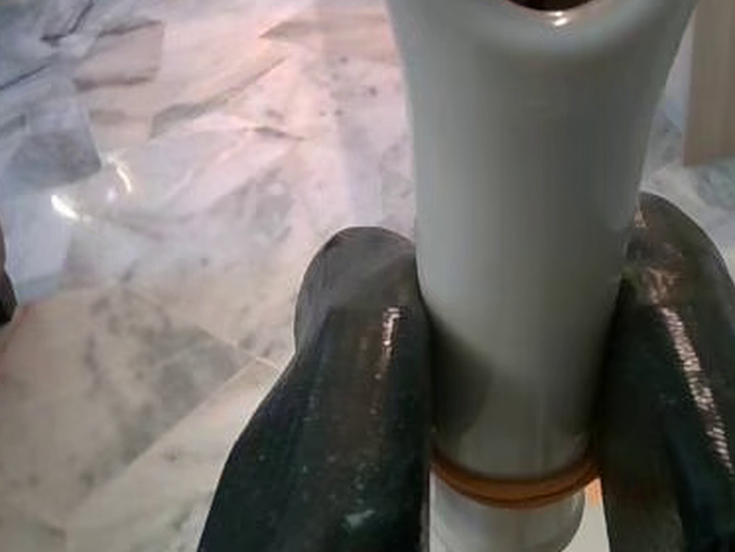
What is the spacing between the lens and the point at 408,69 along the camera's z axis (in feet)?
0.21

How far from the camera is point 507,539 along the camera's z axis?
0.10 m

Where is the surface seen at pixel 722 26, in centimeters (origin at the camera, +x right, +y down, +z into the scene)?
(51.0, -35.9, 109.3)

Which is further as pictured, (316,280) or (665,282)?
(316,280)

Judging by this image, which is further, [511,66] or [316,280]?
[316,280]

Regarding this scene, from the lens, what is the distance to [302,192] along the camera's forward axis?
140.8 cm

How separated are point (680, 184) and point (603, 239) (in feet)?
4.14

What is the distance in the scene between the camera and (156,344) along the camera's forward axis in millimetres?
1197

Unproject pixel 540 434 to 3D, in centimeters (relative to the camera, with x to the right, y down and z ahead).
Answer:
(1.8, 1.7, 8.5)

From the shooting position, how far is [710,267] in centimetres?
8.3

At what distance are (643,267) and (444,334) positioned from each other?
22 mm

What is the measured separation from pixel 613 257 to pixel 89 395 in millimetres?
1160

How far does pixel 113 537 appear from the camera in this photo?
0.97m

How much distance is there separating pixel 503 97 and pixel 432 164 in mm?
11

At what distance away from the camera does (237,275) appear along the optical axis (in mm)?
1278

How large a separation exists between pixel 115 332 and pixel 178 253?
0.17 meters

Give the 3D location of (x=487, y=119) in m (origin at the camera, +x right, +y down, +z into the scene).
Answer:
(0.009, -0.012, 0.061)

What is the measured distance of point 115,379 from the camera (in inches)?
45.82

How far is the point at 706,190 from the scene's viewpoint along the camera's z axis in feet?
3.97

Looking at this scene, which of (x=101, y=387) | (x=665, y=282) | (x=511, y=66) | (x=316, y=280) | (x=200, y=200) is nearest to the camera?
(x=511, y=66)

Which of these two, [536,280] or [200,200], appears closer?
[536,280]

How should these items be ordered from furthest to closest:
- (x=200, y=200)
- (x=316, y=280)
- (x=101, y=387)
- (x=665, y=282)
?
(x=200, y=200) → (x=101, y=387) → (x=316, y=280) → (x=665, y=282)
